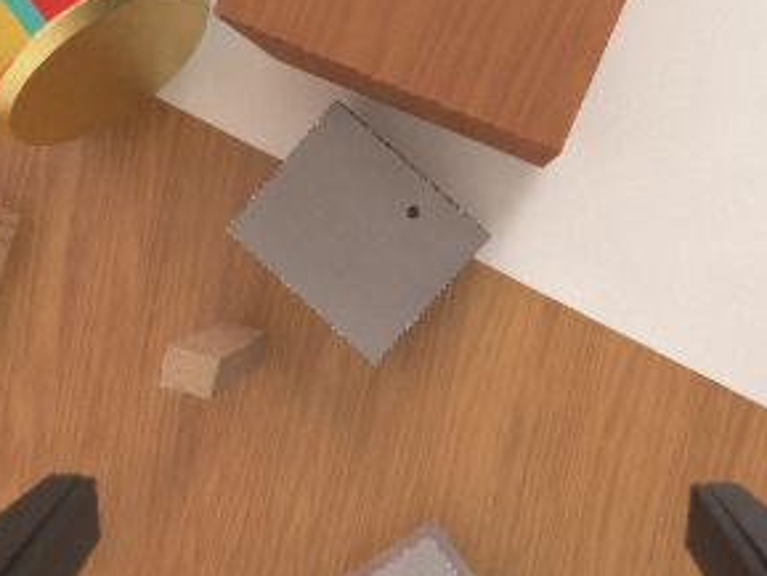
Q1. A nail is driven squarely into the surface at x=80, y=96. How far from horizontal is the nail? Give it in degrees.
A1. 0°

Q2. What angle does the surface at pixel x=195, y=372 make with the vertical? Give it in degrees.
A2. 89°

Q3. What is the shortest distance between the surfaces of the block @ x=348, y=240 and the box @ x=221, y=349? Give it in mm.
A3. 23 millimetres

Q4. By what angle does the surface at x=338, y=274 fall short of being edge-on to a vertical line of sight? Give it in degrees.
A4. 90°

